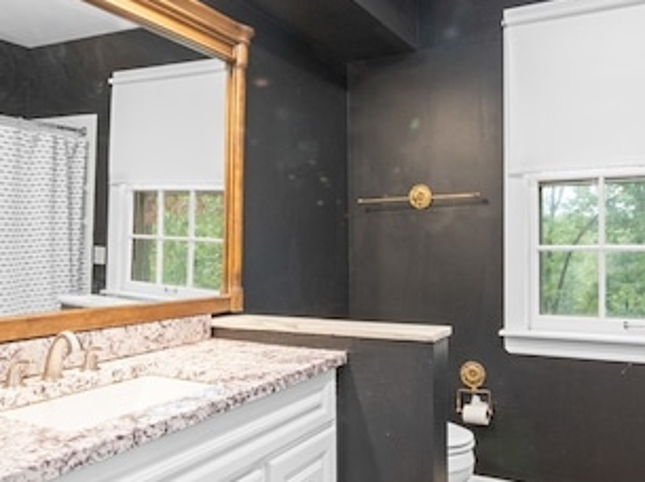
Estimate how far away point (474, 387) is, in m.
2.738
